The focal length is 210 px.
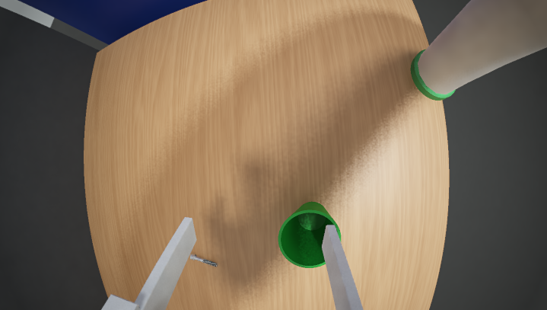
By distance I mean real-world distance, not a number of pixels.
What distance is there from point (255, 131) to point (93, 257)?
2.002 feet

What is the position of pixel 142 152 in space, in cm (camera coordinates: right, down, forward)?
(-27.2, -0.6, 38.8)

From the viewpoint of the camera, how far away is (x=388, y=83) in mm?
299

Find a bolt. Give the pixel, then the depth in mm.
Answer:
(202, 260), 342 mm

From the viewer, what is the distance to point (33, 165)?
27.5cm

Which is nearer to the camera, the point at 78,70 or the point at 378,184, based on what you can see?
the point at 378,184

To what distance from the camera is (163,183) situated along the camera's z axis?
0.373 m

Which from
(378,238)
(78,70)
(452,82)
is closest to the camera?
(452,82)

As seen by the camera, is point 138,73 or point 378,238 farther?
point 138,73

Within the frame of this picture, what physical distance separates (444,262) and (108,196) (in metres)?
1.435

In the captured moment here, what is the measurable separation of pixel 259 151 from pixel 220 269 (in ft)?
0.742

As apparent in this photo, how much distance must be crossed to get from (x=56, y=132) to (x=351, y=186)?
69.2 cm

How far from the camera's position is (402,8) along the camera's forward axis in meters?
0.293

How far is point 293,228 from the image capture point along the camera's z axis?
0.279m

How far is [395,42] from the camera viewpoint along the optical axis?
0.297 m

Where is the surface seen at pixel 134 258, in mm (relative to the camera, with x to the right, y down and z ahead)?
(-330, 244, 391)

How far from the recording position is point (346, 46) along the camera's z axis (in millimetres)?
314

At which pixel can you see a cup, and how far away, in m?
(306, 235), 0.291 m

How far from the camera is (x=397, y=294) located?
279 millimetres
